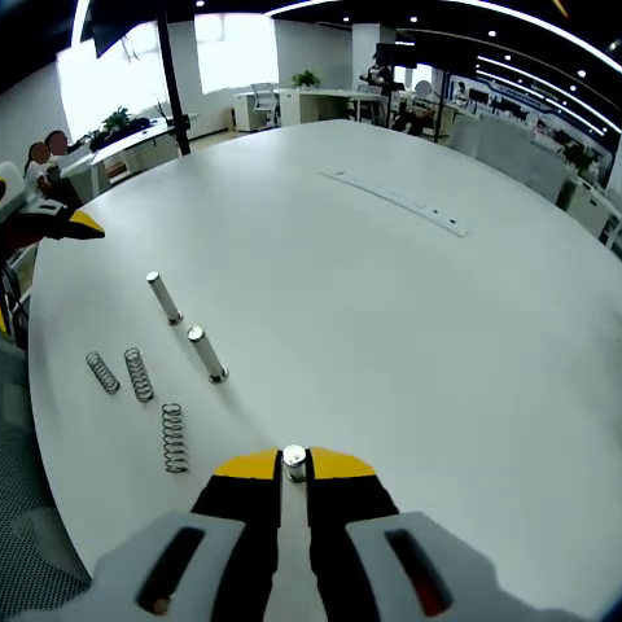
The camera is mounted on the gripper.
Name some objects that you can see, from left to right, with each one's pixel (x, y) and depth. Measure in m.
1. metal spring: [109, 382]; 0.201 m
2. green potted plant: [119, 119]; 1.813 m
3. white desk: [139, 160]; 1.993 m
4. metal spring: [140, 380]; 0.206 m
5. metal spring: [176, 460]; 0.165 m
6. office chair: [267, 101]; 3.194 m
7. white desk: [297, 105]; 2.833 m
8. white power strip: [451, 223]; 0.355 m

